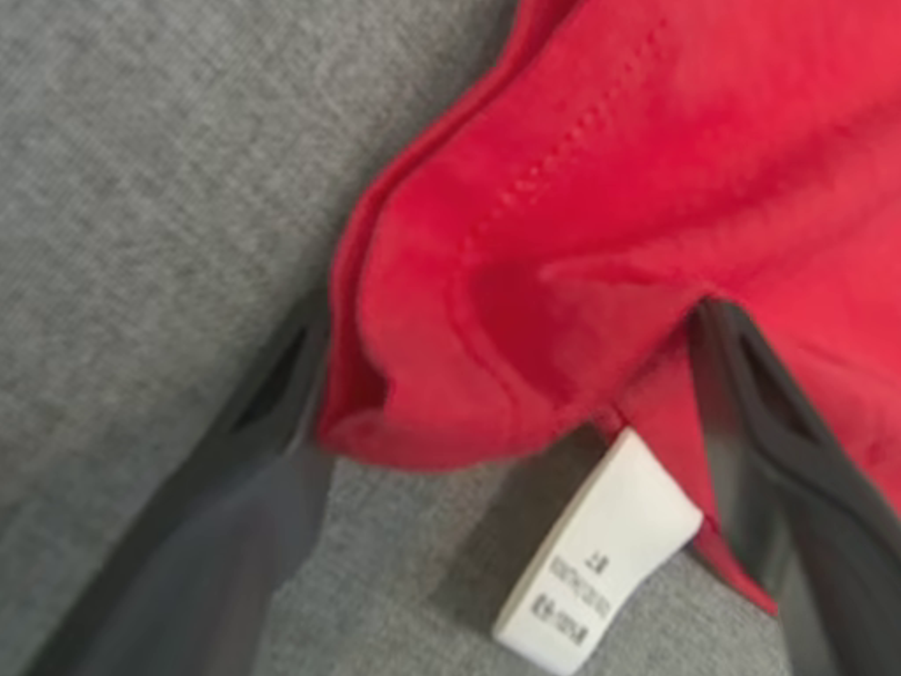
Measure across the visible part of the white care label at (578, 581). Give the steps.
Actual span ~ 3.5 cm
Edge pixels: (519, 656), (666, 472)
Span in the image = sqrt((666 - 519)**2 + (656 - 472)**2) = 236 px
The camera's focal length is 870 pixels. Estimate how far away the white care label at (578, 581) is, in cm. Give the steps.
Distance from the camera = focal length * actual span / span in the image = 870 * 3.5 / 236 = 12.9 cm
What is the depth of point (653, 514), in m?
0.13
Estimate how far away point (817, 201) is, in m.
0.15
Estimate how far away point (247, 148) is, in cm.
8.6
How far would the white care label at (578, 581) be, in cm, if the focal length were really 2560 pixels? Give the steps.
Distance from the camera = focal length * actual span / span in the image = 2560 * 3.5 / 236 = 38.0 cm
